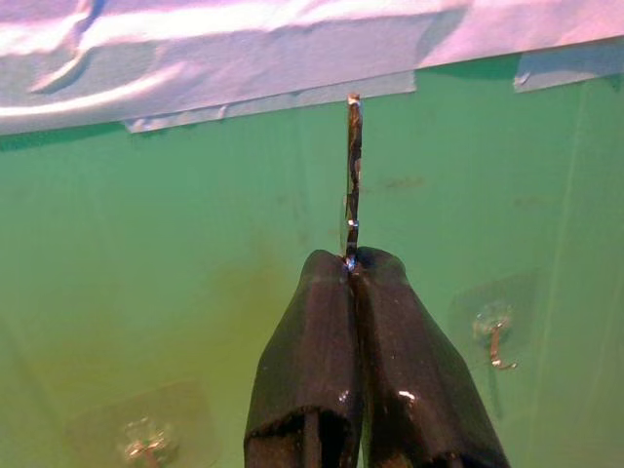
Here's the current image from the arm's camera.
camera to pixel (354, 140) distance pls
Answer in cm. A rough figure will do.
10 cm.

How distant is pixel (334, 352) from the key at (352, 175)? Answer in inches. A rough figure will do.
2 in

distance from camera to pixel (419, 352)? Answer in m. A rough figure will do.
Estimated at 0.06 m.

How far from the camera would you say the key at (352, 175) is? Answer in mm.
Estimated at 101 mm.

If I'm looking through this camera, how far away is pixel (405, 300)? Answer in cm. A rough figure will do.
About 7 cm.

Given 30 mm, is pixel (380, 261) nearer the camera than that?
No.

